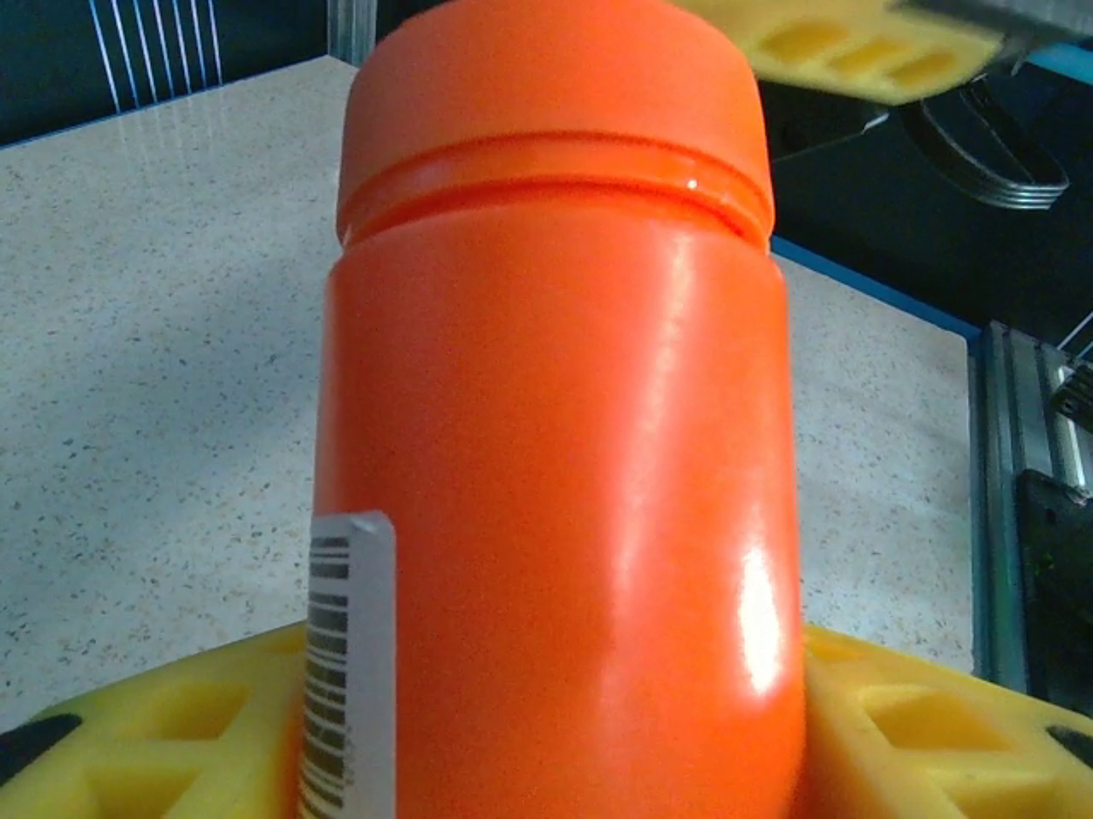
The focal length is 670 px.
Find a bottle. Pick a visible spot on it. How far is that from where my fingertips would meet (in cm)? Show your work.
Where the fingertips would meet: at (555, 652), depth: about 9.3 cm
Bottle: at (564, 478), depth: about 5.3 cm
Ahead = object depth - fingertip depth = 5.3 - 9.3 = -4.0 cm
Right of the fingertips: about 0.0 cm
Down from the fingertips: about -2.9 cm
Straight-line distance = sqrt(ahead^2 + right^2 + down^2) = sqrt((-4.0)^2 + 0.0^2 + (-2.9)^2) = 4.9 cm
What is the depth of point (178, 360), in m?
0.37
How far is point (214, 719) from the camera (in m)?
0.07
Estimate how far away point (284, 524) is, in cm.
31.4
